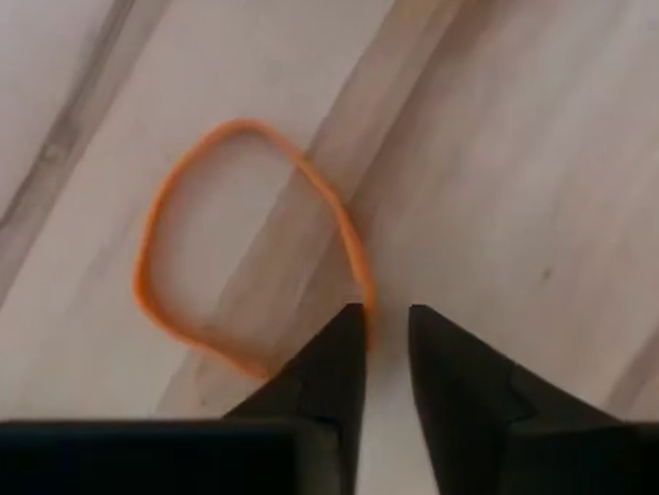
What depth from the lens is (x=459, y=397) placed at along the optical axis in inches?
2.72

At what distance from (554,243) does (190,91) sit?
0.091 m

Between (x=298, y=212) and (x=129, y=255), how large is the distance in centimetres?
4.1

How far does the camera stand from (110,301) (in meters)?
0.116

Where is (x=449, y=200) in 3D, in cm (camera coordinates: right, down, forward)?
(2.8, -1.1, 11.0)

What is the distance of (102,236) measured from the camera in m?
0.114

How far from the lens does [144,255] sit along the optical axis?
4.47 inches

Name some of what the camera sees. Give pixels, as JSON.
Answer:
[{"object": "orange rubber band", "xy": [245, 242]}]

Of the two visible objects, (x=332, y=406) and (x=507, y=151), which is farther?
(x=507, y=151)

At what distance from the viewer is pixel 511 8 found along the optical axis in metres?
0.104

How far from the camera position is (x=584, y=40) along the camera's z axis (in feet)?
0.342

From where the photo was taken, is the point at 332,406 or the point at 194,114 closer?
the point at 332,406

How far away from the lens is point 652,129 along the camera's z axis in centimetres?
10.6

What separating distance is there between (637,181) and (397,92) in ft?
0.193

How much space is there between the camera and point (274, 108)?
0.358 feet

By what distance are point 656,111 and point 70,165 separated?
0.135 metres

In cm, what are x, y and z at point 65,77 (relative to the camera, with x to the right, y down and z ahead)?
(-6.0, -3.9, 11.0)
